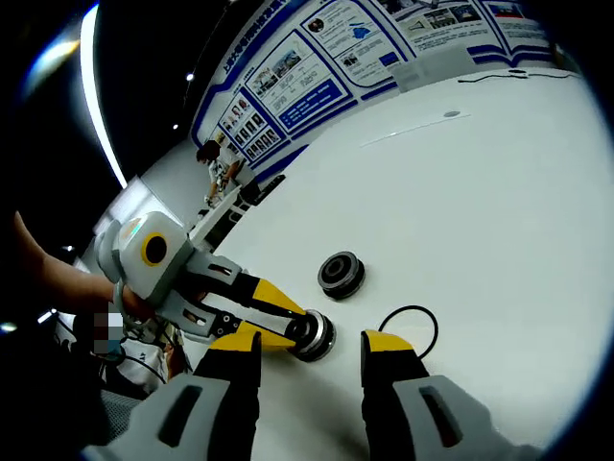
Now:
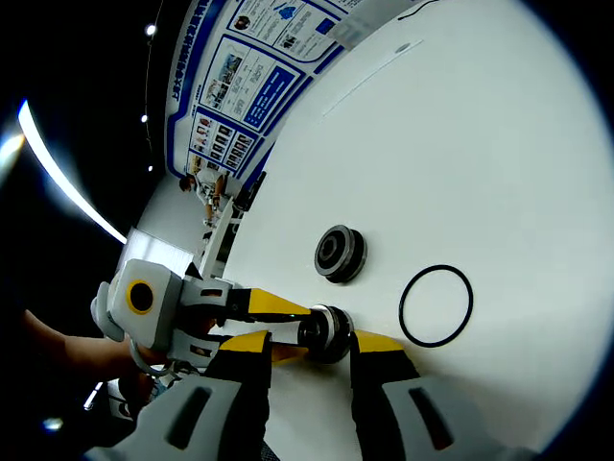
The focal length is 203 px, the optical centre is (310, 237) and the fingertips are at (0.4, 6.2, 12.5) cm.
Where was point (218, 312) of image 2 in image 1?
[219, 288]
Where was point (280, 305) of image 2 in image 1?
[282, 300]
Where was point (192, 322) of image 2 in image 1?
[189, 288]
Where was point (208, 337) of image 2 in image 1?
[204, 307]
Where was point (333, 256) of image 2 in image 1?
[336, 275]
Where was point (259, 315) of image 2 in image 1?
[260, 302]
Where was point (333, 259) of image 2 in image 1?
[336, 278]
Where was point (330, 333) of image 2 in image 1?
[317, 336]
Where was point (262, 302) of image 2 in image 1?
[267, 292]
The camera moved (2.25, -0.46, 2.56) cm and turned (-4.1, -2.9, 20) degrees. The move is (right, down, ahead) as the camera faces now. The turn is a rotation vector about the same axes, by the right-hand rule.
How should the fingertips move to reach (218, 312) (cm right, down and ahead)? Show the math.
Same point in image 1: (219, 288)
Lens distortion: too large to triangulate
Depth by eye ≈ 14.8 cm
Right of the camera ≈ -7.7 cm
Down from the camera ≈ 6.3 cm
From the fingertips = (right, down, depth) - fingertips = (-7.7, 6.3, 14.8) - (0.4, 6.2, 12.5) = (-8.1, 0.1, 2.3) cm
If I closed now, would that point be between the fingertips? no
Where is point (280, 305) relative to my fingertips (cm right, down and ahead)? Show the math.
Same point in image 1: (282, 300)
Lens distortion: small
With the camera's turn undone = (282, 300) rotated by (4.1, 2.9, -20) degrees = (313, 288)
Shift in x = 313 - 280 = 33 px
Pixels from centre = 313 - 310 = 3 px
Depth = (focal length * move right - pixels from centre * move ahead) / shift = (203 * 2.25 - 3 * 2.56) / 33 = (456.75 - 7.68) / 33 = 449.07 / 33 = 13.6 cm
Right of the camera ≈ -2.1 cm
Down from the camera ≈ 4.8 cm
From the fingertips = (right, down, depth) - fingertips = (-2.1, 4.8, 13.6) - (0.4, 6.2, 12.5) = (-2.5, -1.4, 1.1) cm
If I closed now, would that point be between the fingertips? maybe
